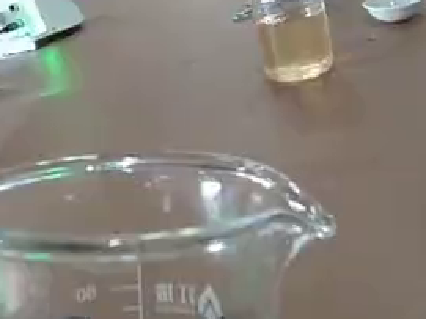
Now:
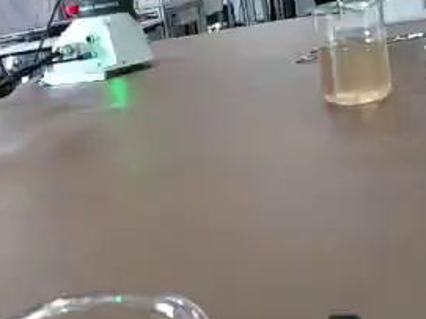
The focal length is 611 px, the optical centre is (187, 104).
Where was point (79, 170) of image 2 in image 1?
hidden
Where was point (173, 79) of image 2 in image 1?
[107, 46]
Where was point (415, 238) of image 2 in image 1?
[376, 279]
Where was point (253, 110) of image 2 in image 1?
[194, 92]
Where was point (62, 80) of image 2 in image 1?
out of view
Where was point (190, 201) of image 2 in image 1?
hidden
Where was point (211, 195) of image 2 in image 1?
hidden
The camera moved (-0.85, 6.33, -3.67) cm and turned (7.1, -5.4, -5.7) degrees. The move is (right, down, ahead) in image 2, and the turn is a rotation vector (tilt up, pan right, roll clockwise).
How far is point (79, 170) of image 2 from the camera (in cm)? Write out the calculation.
Same point in image 1: hidden, so can't triangulate
Estimated depth ≈ 55.2 cm
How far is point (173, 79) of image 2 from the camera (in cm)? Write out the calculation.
Same point in image 1: (107, 46)
Lens distortion: small
Without the rotation = (107, 46) rotated by (-7.1, 5.4, 5.7) degrees = (168, 117)
Parallax in y = 117 − 79 = 38 px
Pixels from centre = 117 − 104 = 13 px
Depth = (focal length × move down − pixels from centre × move ahead) / parallax = (611 × 6.33 − 13 × (-3.67)) / 38 = (3867.63 − (-47.71)) / 38 = 3915.34 / 38 = 103.0 cm
